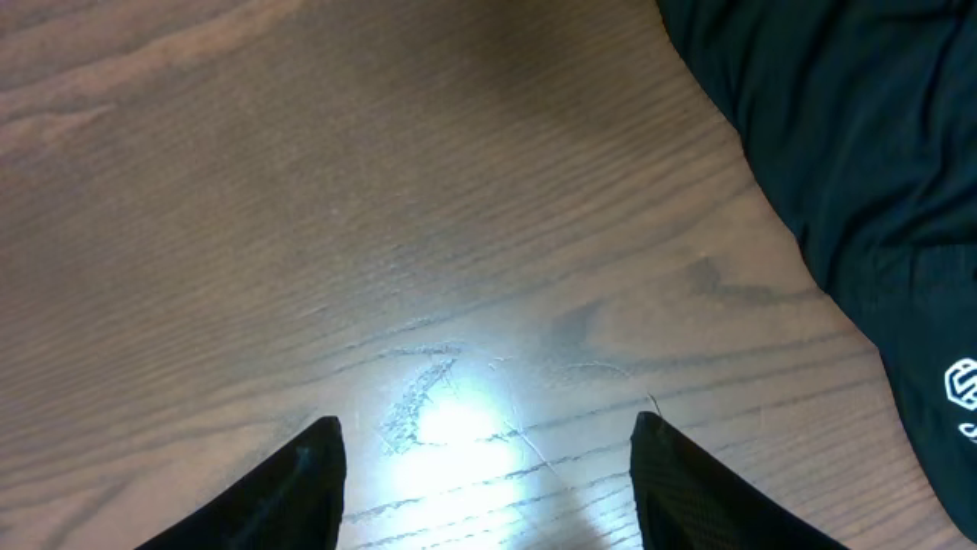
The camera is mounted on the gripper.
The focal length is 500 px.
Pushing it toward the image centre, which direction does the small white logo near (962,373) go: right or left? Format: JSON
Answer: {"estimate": "left"}
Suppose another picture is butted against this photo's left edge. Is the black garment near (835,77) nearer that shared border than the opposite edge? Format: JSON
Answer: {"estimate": "no"}
